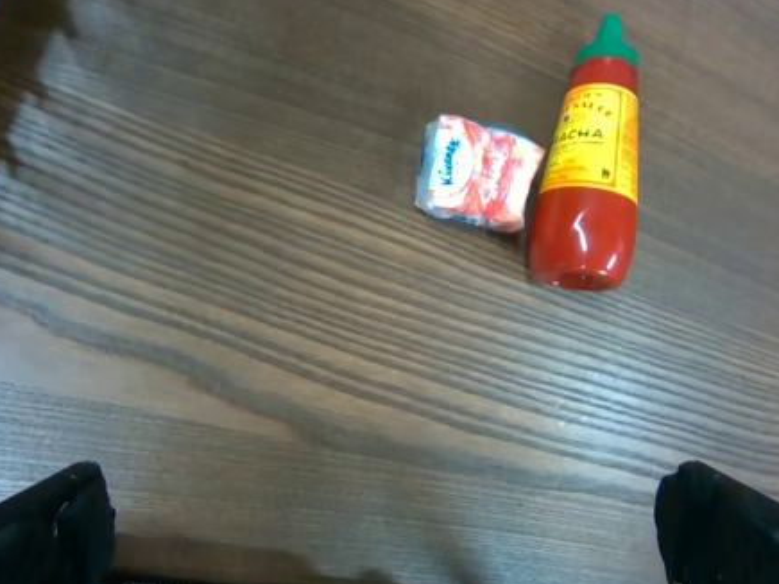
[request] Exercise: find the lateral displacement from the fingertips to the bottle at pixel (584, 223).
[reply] Right: 11.1 cm
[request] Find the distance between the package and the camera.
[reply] 33.5 cm
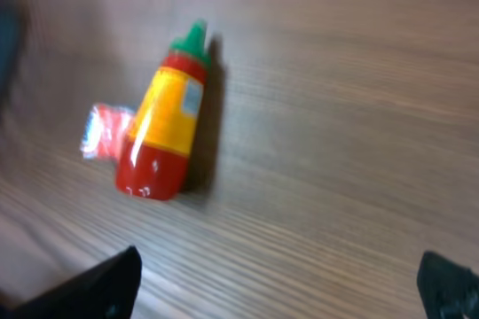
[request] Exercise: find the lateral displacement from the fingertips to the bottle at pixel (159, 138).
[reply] Left: 10.9 cm
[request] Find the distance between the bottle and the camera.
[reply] 25.7 cm
